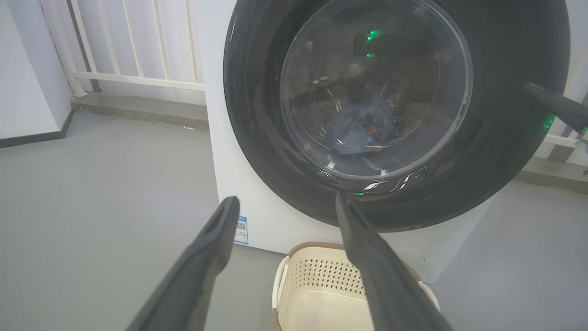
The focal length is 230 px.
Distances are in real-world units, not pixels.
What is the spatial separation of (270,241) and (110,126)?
1.35 m

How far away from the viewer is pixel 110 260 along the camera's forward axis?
1.934 feet

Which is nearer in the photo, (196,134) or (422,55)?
(422,55)

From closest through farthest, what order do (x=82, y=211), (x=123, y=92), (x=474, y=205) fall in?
1. (x=474, y=205)
2. (x=82, y=211)
3. (x=123, y=92)

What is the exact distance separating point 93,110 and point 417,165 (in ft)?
6.01

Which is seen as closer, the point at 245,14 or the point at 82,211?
the point at 245,14

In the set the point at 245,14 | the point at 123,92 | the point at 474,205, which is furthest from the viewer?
the point at 123,92

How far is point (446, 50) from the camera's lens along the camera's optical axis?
331mm

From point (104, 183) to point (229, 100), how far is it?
0.82 m

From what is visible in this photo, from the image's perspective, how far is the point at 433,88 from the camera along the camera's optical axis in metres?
0.36

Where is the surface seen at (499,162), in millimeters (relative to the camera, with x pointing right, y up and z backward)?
(333, 25, -358)

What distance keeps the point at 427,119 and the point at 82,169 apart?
129.2 centimetres

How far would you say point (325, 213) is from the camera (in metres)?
0.48

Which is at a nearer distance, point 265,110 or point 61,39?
point 265,110

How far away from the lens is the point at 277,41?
357 millimetres

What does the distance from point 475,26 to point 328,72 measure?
0.21 metres

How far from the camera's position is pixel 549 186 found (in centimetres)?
114.9

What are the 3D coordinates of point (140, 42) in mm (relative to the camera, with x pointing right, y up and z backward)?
(-856, 741, -1168)

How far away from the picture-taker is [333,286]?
1.875 ft

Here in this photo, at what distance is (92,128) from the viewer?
1.26m

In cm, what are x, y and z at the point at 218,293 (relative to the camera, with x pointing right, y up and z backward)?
(-19.3, -28.4, -54.3)

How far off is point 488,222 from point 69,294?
1.36 metres

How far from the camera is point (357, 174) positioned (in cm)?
45.2
